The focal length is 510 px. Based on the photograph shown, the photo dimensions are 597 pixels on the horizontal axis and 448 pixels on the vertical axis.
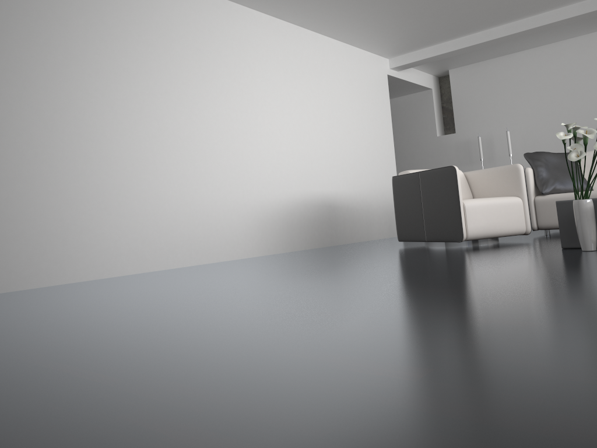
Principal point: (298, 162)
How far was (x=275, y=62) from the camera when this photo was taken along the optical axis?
5.45 metres

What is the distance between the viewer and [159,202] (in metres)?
4.14

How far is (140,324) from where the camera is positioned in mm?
1760

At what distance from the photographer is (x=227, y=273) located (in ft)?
11.0

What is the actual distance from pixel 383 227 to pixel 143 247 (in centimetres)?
352

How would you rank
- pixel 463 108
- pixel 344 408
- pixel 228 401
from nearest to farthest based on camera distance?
pixel 344 408 → pixel 228 401 → pixel 463 108

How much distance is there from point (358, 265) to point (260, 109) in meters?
2.38

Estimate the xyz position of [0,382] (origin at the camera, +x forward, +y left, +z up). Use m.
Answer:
(1.15, 0.67, -0.49)

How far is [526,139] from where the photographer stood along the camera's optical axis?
733 centimetres

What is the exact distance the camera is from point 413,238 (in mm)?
4572

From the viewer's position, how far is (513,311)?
1.51 metres

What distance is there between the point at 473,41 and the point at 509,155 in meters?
1.73

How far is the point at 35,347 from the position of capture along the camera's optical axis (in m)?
1.50

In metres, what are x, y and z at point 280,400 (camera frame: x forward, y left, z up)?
(0.90, 0.03, -0.42)

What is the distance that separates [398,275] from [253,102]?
292 cm

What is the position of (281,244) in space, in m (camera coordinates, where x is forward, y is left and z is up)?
(5.15, 0.17, -0.82)

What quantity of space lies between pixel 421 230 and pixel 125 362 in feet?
11.6

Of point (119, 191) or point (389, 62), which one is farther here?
point (389, 62)

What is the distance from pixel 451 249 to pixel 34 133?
10.4 ft

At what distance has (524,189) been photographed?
172 inches

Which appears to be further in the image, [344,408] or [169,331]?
[169,331]

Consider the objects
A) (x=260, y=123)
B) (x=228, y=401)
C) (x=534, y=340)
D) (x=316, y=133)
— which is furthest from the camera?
(x=316, y=133)
